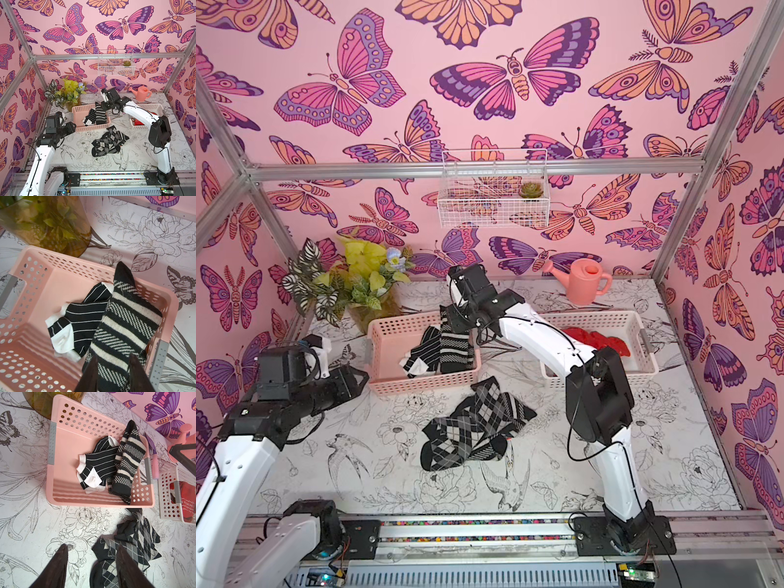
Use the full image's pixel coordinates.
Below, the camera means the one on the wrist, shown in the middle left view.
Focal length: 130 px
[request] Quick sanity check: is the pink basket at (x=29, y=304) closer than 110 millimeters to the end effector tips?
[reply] no
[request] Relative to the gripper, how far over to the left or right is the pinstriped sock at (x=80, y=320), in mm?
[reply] Close to 67 millimeters to the left.
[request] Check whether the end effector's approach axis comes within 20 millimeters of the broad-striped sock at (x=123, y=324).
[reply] no
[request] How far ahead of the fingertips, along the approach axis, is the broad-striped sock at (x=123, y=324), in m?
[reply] About 0.093 meters, forward only.
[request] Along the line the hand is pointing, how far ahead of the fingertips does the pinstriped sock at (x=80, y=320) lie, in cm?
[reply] 14.1 centimeters from the fingertips.
